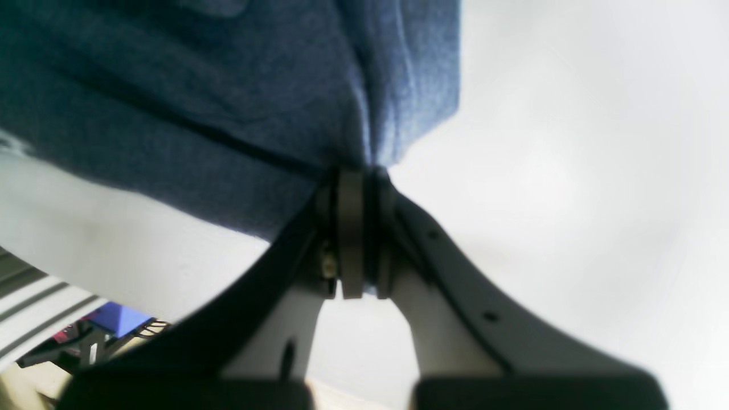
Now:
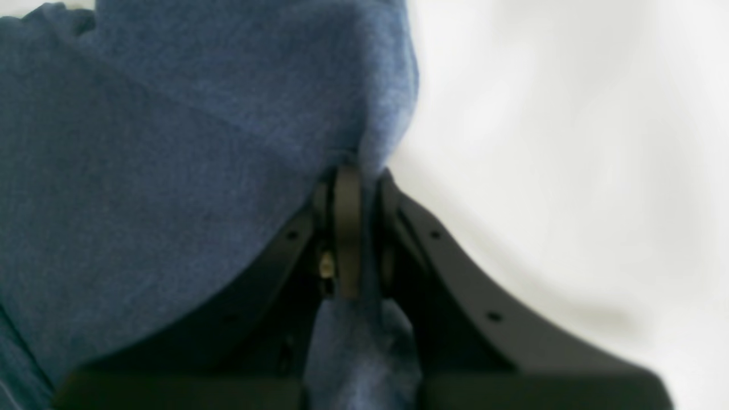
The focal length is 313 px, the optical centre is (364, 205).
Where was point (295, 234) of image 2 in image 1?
on the gripper
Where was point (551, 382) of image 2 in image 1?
on the gripper
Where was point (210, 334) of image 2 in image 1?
on the gripper
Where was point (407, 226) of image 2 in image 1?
on the gripper
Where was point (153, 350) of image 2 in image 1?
on the gripper
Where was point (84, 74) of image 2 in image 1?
out of view
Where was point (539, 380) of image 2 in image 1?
on the gripper
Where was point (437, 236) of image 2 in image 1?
on the gripper
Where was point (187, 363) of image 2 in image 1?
on the gripper
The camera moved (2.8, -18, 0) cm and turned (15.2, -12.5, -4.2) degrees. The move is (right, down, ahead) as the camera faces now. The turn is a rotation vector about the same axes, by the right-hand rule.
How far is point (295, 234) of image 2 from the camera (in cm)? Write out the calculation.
Same point in image 1: it moves with the camera, so can't triangulate
Depth ≈ 8.6 cm
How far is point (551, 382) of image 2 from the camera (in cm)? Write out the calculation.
Same point in image 1: it moves with the camera, so can't triangulate
Depth ≈ 3.9 cm
